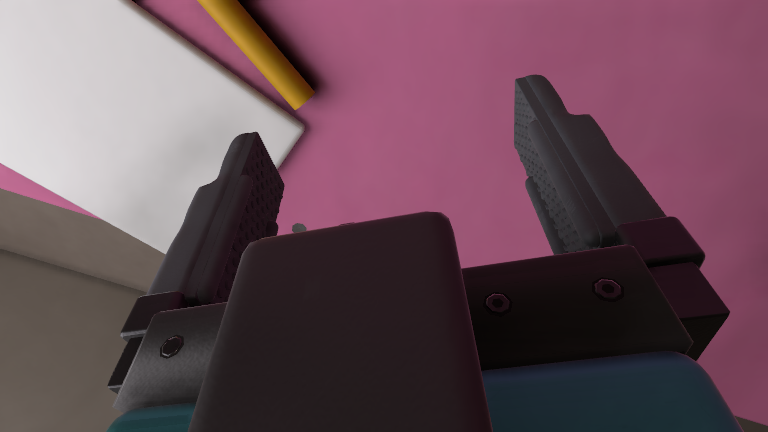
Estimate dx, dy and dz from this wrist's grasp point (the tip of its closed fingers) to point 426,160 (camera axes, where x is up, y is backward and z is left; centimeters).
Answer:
(1.3, -16.1, -3.2)

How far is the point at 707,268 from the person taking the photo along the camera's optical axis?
0.343 metres

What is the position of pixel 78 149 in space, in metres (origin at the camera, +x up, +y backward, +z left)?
(0.057, -0.346, 0.263)

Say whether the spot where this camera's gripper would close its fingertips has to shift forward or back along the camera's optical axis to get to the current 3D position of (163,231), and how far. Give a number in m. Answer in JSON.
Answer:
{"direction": "forward", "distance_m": 0.237}

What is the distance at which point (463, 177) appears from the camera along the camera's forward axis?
12.66 inches

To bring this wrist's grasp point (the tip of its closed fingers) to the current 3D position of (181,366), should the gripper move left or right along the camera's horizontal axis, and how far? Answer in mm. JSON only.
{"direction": "left", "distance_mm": 38}

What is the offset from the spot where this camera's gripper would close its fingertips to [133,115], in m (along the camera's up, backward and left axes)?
(0.049, -0.163, 0.200)

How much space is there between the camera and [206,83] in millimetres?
294

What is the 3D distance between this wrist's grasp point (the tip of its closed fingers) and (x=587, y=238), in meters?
0.087

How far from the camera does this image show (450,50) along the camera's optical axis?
0.266 metres

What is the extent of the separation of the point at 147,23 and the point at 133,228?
8.13 inches

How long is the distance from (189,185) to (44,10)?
15.2 centimetres

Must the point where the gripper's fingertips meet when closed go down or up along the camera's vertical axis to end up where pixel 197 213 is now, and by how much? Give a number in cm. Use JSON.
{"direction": "down", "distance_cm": 3.0}

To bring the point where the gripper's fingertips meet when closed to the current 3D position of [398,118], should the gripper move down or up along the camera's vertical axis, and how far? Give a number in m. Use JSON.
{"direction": "up", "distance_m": 0.042}

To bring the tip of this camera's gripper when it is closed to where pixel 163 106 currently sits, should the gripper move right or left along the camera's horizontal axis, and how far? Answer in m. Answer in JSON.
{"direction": "left", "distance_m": 0.172}

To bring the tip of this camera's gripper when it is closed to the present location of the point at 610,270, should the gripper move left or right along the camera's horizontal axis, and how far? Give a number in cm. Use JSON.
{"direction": "right", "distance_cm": 3.7}

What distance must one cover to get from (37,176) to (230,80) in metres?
0.232

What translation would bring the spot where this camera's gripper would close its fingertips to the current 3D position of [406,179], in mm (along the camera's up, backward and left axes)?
(-1, -174, -17)

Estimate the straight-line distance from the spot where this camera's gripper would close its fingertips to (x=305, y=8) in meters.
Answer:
0.159

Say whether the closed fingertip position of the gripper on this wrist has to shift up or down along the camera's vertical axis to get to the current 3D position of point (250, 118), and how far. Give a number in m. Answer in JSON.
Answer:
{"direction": "up", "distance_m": 0.044}
